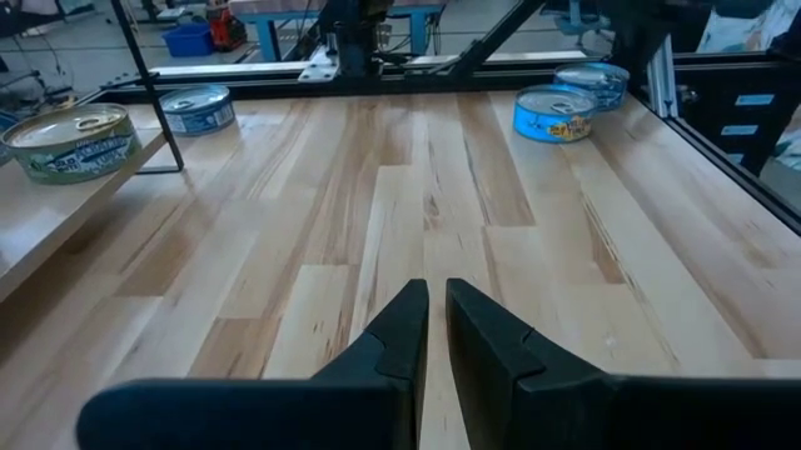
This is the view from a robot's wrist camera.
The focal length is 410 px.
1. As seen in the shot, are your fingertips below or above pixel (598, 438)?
above
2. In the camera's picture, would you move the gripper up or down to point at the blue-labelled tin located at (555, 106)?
up
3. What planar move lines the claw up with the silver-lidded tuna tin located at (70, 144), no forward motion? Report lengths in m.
0.263 m to the left, 0.012 m up
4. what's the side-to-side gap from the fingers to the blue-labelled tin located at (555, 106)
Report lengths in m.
0.147 m to the right
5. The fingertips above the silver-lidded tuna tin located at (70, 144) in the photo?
no
